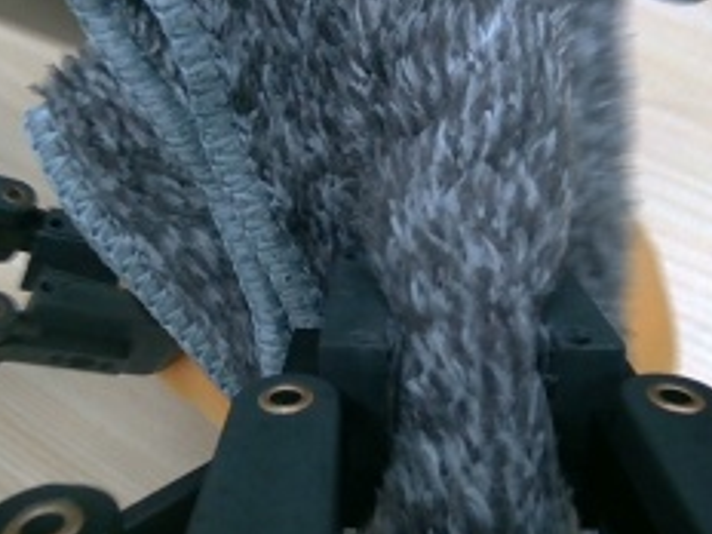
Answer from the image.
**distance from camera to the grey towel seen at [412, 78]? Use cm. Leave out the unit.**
8.5

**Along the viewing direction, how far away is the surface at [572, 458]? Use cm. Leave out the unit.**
7.7

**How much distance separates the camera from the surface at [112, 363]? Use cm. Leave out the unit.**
16.4

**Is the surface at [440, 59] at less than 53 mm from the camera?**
No.

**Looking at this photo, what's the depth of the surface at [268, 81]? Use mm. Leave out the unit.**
98

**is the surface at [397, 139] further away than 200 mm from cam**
No.

